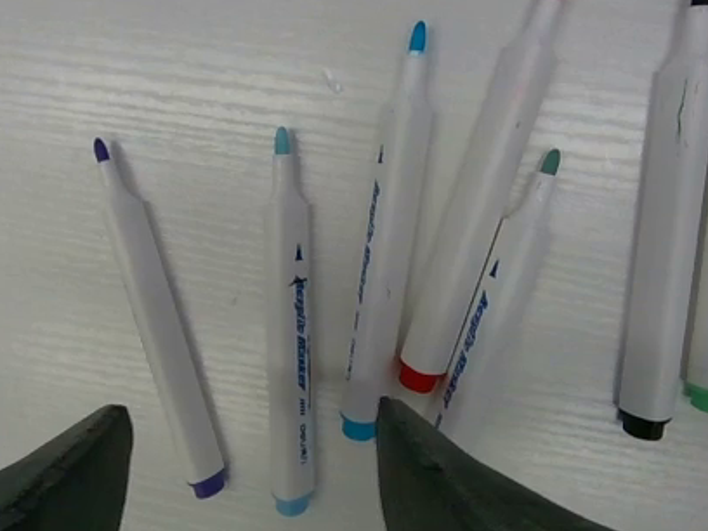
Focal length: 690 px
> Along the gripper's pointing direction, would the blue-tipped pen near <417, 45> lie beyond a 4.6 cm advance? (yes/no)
yes
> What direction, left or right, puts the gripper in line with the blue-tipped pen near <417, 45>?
right
